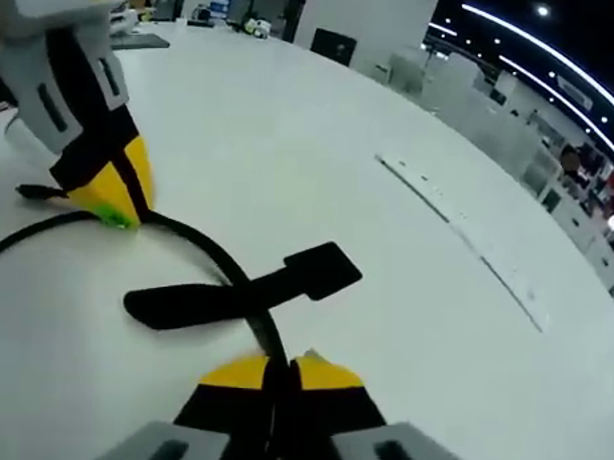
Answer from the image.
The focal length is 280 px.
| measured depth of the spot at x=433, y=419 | 12 cm |
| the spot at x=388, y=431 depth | 5 cm |
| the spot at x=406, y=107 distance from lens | 74 cm |
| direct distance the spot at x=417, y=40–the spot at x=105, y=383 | 348 cm |
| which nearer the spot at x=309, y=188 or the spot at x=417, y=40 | the spot at x=309, y=188 |
